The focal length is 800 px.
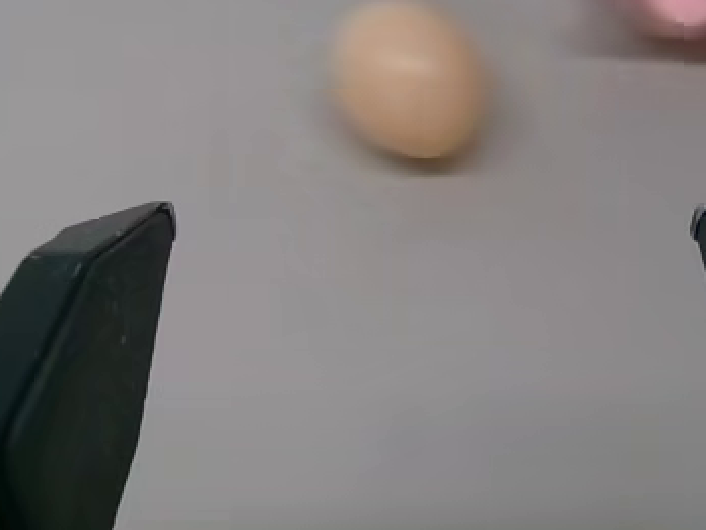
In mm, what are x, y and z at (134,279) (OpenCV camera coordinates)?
(-23, 1, 86)

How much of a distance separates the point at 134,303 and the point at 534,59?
18.3 cm

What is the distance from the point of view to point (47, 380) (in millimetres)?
65

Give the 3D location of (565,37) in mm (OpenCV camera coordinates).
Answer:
(66, -71, 241)

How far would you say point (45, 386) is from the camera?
0.065 metres

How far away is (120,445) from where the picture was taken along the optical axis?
82 millimetres

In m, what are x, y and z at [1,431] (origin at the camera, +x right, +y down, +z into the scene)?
(-0.026, 0.012, 0.060)

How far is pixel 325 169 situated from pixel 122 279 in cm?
14.5

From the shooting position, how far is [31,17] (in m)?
0.273

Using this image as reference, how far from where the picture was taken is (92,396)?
0.073m

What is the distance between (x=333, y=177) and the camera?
0.221m

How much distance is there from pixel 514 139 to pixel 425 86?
0.038m

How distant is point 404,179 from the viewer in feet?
0.718

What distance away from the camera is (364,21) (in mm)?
208

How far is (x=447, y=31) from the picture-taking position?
0.681 ft
